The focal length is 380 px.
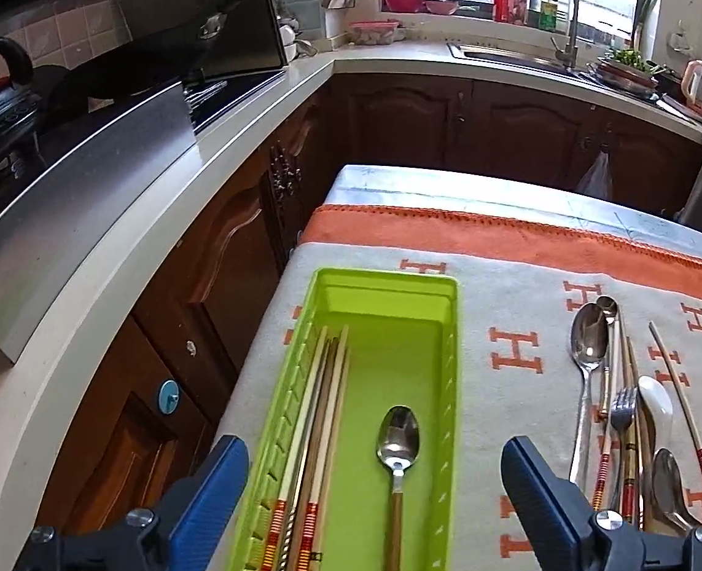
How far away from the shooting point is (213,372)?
0.464m

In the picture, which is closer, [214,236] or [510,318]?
[510,318]

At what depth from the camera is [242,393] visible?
0.283 m

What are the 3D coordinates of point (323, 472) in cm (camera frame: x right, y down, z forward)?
(-1.9, 12.3, 22.7)

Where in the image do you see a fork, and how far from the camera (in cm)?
(623, 402), 23.3 cm

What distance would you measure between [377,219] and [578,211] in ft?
0.980

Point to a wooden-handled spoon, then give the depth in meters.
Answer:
[395,497], 0.209 meters

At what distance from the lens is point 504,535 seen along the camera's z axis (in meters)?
0.188

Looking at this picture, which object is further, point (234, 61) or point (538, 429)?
point (234, 61)

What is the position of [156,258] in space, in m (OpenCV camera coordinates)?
(-0.174, -0.029, 0.307)

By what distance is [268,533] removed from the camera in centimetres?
19.6

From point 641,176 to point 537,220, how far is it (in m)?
0.770

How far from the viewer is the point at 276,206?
64.5 cm

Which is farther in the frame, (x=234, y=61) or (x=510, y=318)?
(x=234, y=61)

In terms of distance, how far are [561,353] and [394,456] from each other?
0.584ft

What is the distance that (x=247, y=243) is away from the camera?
1.845 feet

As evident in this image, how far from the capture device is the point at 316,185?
0.850m

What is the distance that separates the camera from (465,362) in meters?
0.291

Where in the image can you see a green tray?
(451, 319)

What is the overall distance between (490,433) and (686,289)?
1.208ft
